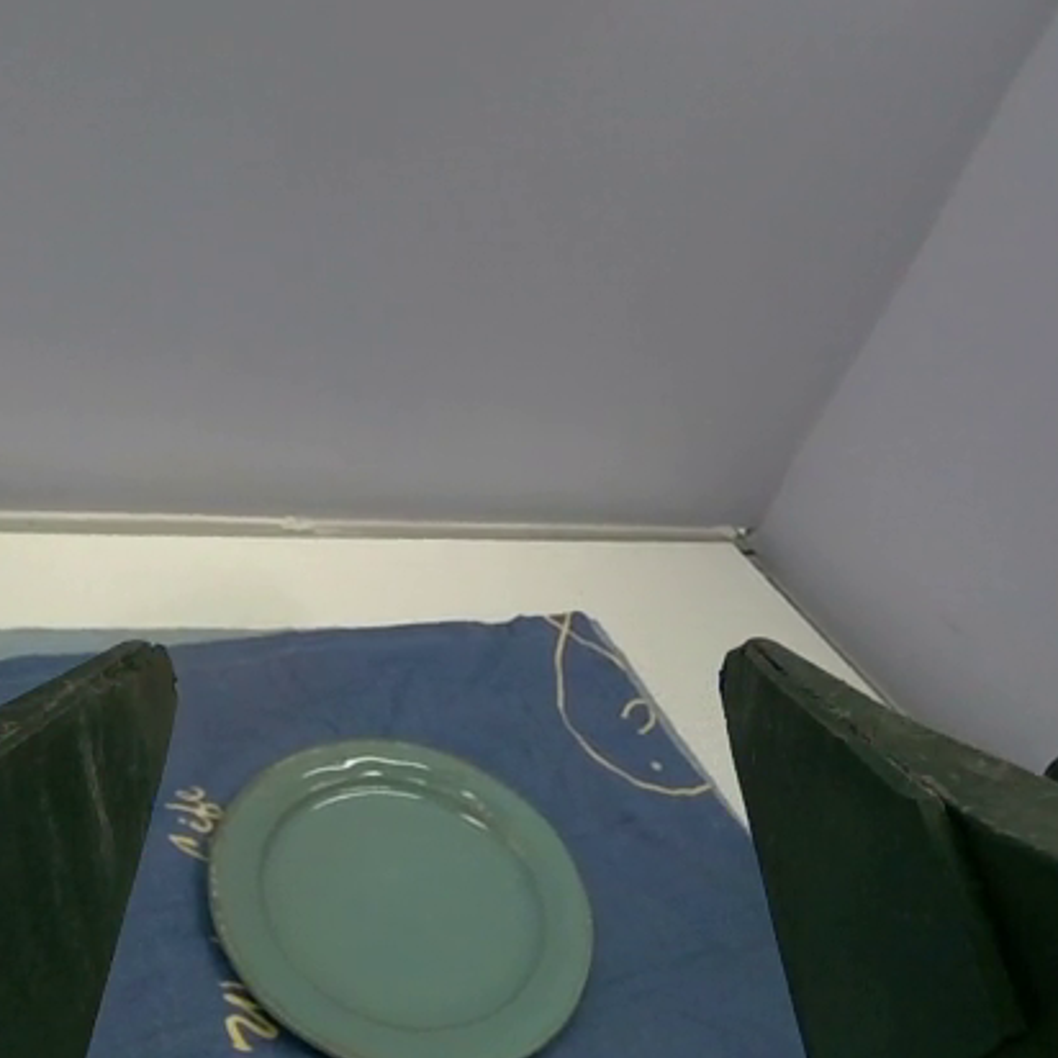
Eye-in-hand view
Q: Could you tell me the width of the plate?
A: 217 millimetres
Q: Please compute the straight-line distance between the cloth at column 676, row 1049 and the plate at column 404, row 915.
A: 165 millimetres
